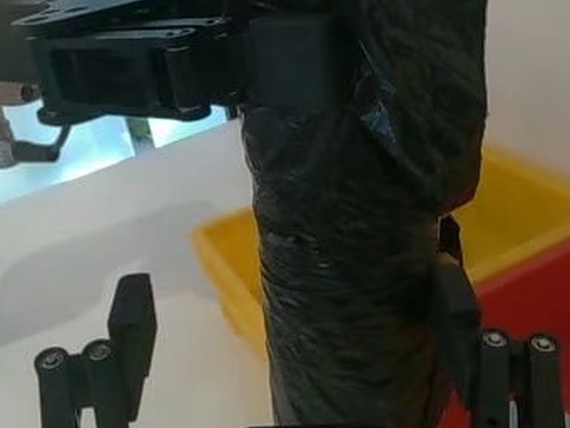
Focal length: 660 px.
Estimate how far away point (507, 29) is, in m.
0.479
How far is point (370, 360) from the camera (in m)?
0.164
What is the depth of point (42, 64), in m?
0.153
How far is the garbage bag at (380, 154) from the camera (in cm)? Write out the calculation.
Physical size ≈ 5.2 cm
Endpoints: (249, 169), (482, 144)
Apparent size = √((482 − 249)² + (169 − 144)²) = 234 px
Depth = focal length × physical size ÷ apparent size = 660 × 5.2 ÷ 234 = 14.7 cm
